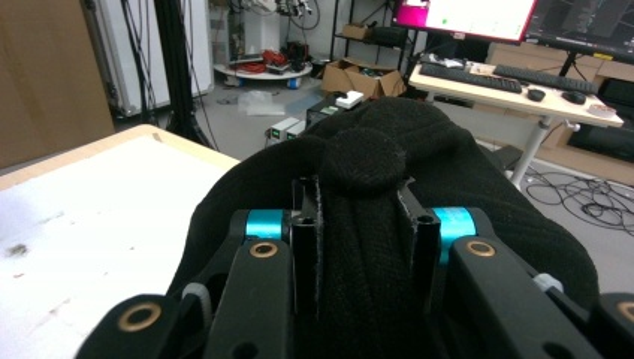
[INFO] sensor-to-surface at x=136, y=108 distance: 2.00 m
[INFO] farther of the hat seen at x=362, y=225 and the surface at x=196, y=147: The surface at x=196, y=147
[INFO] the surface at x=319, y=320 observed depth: 0.08 m
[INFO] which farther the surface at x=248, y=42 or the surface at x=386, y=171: The surface at x=248, y=42
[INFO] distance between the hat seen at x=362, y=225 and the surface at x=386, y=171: 0.02 m
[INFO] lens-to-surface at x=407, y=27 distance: 1.60 m
